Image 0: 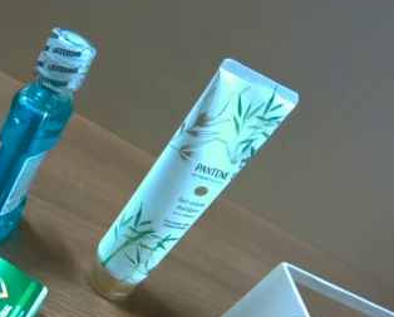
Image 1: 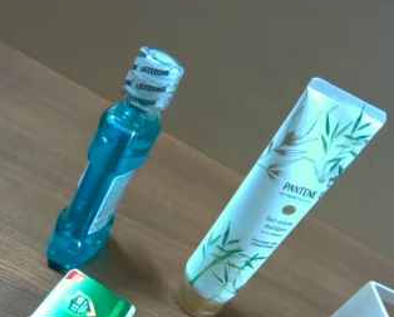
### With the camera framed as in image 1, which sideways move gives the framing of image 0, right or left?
right

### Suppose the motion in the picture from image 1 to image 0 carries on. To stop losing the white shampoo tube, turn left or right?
left

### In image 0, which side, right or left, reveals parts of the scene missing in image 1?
right

